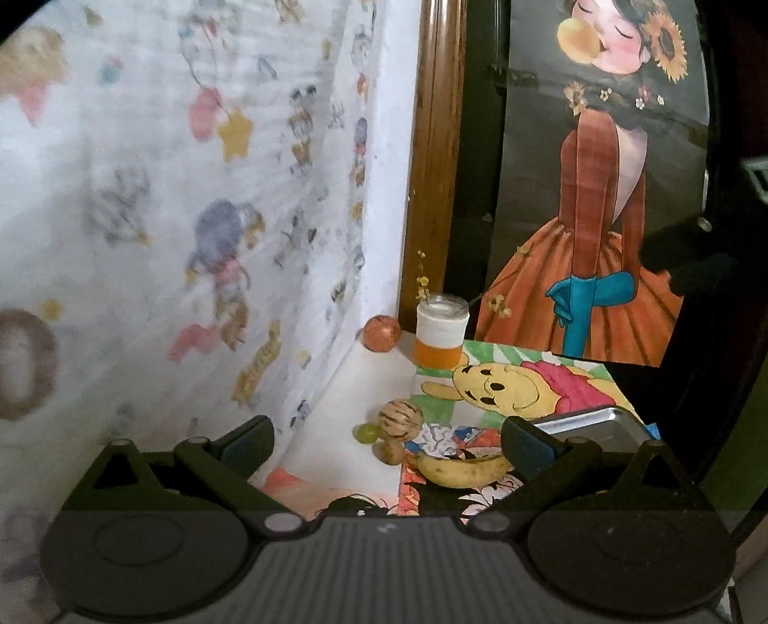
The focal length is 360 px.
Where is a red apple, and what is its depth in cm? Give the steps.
Position in the image: (381, 332)
Opposite edges: (373, 351), (388, 315)
Size in pixels = √((388 − 373)² + (351 − 315)²) = 39 px
Physical size ≈ 6.5 cm
Depth = focal length × physical size ÷ size in pixels = 360 × 6.5 ÷ 39 = 60.0 cm
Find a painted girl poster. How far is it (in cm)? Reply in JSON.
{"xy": [595, 192], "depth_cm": 67.2}
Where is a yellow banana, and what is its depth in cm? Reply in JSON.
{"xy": [463, 472], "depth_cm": 32.5}
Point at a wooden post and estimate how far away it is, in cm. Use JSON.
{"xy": [432, 158], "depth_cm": 52.8}
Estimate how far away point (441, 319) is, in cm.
52.0
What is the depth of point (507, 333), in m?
0.846
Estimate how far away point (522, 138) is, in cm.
66.0
